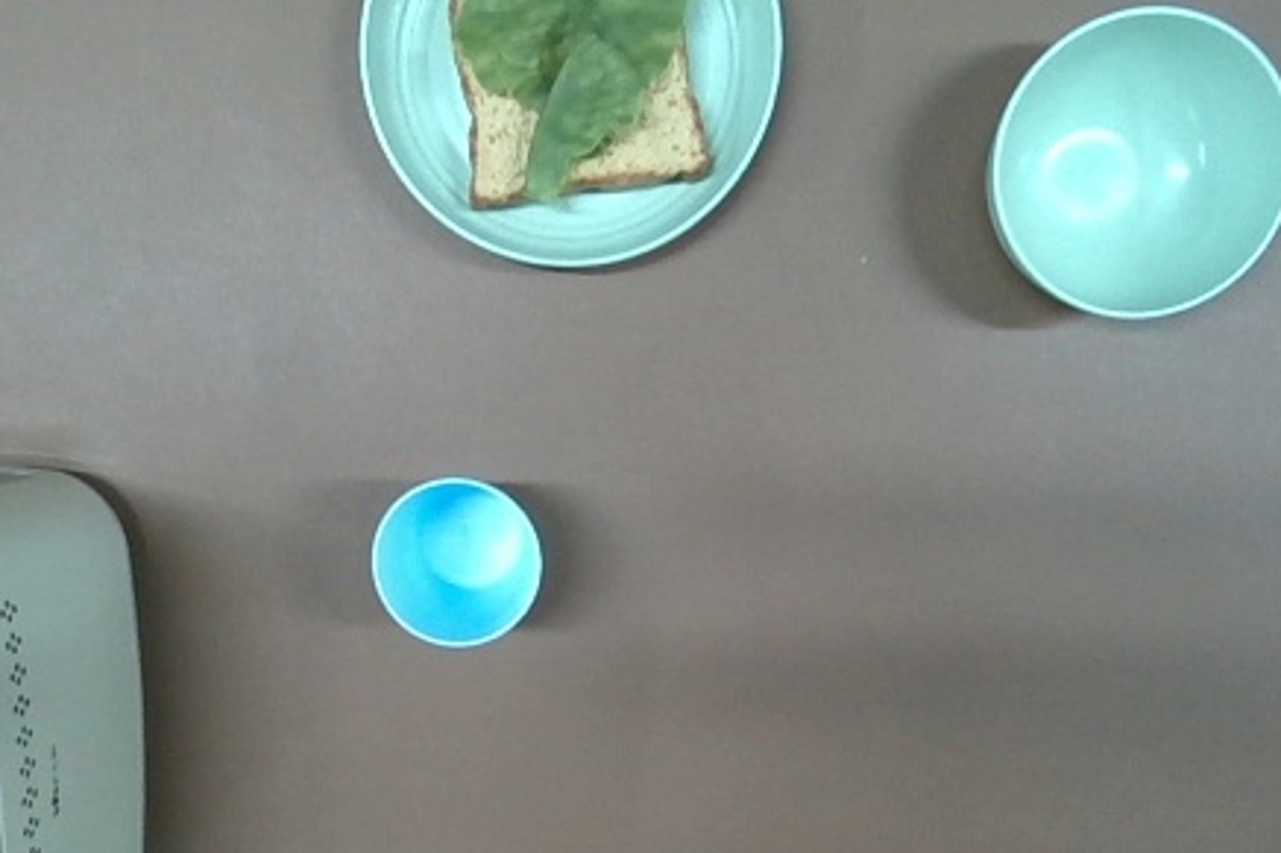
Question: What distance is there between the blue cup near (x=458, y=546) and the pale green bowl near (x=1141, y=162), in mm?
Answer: About 383 millimeters apart.

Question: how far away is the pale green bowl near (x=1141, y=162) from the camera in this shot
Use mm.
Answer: Its depth is about 545 millimeters.

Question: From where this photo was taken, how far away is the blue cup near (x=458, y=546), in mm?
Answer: 585 millimeters, roughly.

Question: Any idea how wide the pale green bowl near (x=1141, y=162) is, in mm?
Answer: 132 millimeters

